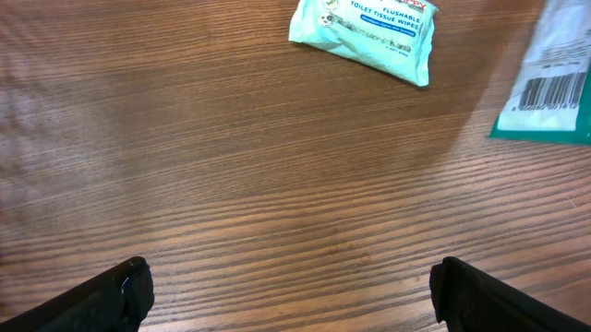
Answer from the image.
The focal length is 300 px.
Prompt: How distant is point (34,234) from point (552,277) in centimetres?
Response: 46.1

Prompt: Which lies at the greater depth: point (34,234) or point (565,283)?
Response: point (565,283)

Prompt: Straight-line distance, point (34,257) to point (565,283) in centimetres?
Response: 47.3

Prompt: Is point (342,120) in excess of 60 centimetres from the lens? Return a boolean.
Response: False

